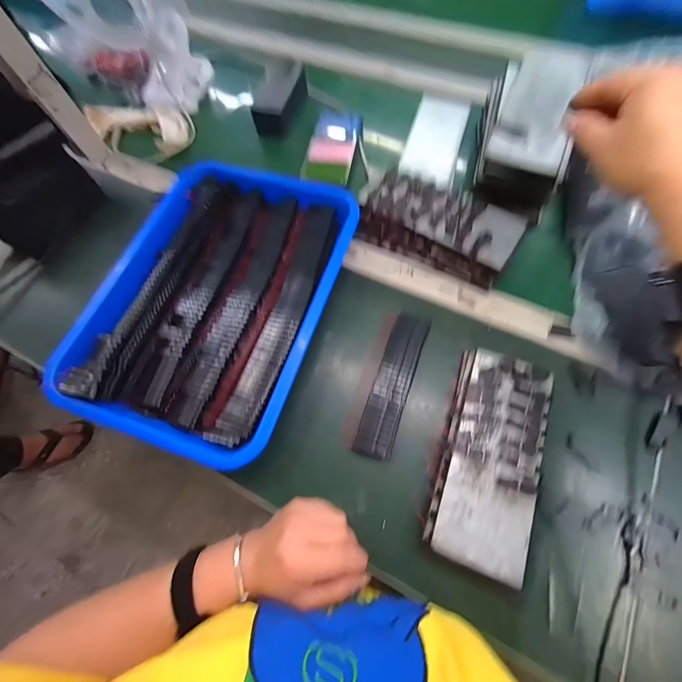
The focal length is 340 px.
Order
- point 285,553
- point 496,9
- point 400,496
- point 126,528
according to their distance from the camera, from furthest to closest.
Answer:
point 126,528
point 496,9
point 400,496
point 285,553

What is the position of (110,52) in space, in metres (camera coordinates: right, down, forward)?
(-0.395, -0.495, 0.581)

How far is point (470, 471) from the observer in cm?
32.0

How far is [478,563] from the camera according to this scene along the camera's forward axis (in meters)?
0.291

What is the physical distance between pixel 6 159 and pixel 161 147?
0.195 m

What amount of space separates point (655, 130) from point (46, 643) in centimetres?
61.3

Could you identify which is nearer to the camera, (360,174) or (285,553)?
(285,553)

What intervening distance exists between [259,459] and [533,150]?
1.470 feet

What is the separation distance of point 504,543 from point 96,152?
77.5 cm

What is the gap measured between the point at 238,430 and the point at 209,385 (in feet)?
0.209

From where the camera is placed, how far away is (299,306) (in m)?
0.409

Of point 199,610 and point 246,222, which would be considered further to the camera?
point 246,222

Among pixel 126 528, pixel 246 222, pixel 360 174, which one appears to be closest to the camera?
pixel 246 222

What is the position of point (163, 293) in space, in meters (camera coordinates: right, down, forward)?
(-0.219, -0.059, 0.418)

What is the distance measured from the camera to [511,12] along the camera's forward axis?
80.3 centimetres

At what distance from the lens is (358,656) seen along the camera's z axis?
241 mm

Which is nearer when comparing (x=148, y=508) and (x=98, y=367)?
(x=98, y=367)

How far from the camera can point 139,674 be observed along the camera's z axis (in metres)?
0.219

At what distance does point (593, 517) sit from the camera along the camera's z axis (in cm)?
32.4

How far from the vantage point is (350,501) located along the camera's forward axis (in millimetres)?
341

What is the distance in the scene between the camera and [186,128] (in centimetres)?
59.3

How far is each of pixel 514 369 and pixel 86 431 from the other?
144.3 cm

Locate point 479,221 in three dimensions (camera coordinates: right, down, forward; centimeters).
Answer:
(16.8, -14.6, 41.2)
